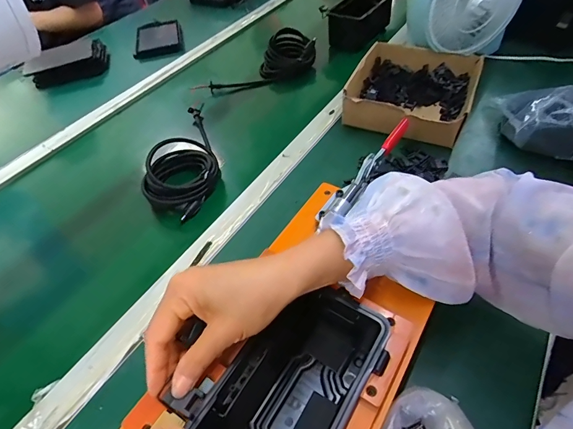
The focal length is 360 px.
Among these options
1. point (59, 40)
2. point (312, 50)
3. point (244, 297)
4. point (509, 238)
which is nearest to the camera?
point (244, 297)

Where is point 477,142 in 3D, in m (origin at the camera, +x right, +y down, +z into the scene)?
(0.328, -0.124, 0.613)

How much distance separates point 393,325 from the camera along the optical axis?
31.0 centimetres

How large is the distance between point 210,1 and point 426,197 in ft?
3.57

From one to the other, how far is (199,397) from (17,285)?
1434mm

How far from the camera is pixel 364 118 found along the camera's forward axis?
62.6 centimetres

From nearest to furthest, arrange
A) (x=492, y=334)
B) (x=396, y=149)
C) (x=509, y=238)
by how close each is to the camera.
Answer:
(x=509, y=238) < (x=492, y=334) < (x=396, y=149)

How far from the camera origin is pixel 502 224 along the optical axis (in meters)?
0.31

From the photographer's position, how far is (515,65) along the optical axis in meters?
0.78

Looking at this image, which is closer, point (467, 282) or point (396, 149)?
point (467, 282)

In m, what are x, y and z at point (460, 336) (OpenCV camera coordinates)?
(0.206, 0.145, 0.422)

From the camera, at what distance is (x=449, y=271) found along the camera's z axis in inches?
12.22

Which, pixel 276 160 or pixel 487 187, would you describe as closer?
pixel 487 187

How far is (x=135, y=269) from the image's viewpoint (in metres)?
1.12

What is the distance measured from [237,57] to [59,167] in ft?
2.40

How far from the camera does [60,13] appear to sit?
1.05m

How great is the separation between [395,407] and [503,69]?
0.78m

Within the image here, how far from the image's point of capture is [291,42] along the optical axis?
0.82 m

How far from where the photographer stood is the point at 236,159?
1.32 metres

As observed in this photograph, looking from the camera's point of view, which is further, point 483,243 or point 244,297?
point 483,243

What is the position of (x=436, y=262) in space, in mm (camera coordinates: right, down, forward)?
(128, 41, 304)

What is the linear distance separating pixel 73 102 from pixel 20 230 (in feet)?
2.38

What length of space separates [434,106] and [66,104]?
0.83 m
